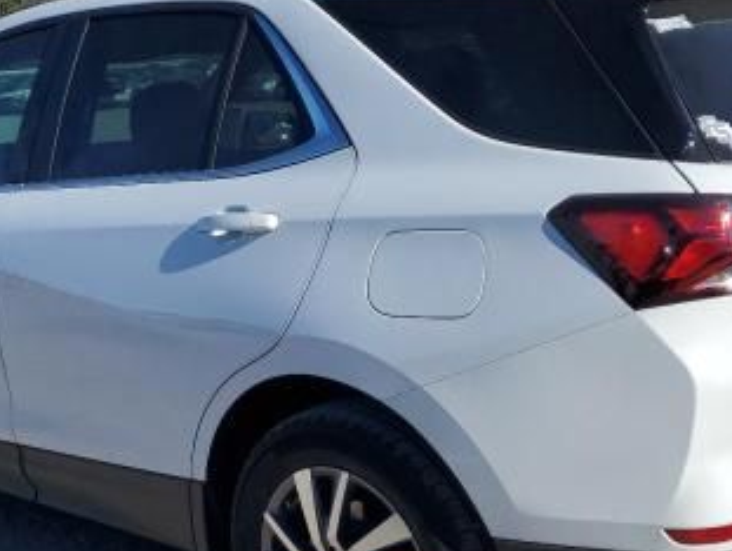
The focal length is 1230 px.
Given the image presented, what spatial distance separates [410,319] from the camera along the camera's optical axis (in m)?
2.69

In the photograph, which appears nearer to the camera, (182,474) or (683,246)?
(683,246)

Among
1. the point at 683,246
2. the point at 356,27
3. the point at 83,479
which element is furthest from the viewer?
the point at 83,479

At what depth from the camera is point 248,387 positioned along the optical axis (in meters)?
3.03

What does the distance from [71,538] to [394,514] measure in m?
1.99

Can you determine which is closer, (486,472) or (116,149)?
(486,472)

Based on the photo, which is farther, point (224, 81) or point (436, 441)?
point (224, 81)

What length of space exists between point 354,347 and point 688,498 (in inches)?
31.4

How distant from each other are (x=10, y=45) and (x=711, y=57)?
2388mm

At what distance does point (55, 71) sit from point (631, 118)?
6.55 feet

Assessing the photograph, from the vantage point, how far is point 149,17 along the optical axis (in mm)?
3613

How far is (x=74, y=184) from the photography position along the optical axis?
11.9 feet

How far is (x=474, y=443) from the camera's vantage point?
103 inches

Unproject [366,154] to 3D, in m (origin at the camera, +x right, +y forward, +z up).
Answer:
(0.00, 2.90, 0.28)

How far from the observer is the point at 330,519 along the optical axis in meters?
2.93

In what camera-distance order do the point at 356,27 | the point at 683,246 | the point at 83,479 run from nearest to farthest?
the point at 683,246 → the point at 356,27 → the point at 83,479

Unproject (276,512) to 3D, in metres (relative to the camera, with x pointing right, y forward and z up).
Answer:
(-0.22, 3.05, -0.59)

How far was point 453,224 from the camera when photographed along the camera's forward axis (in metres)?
2.66

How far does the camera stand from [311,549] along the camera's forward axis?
2999mm

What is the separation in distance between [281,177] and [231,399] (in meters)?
0.56

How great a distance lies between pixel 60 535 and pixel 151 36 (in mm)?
1890

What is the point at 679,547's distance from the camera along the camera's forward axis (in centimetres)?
243

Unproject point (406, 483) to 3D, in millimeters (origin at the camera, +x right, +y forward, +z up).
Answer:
(89, 2721, -462)
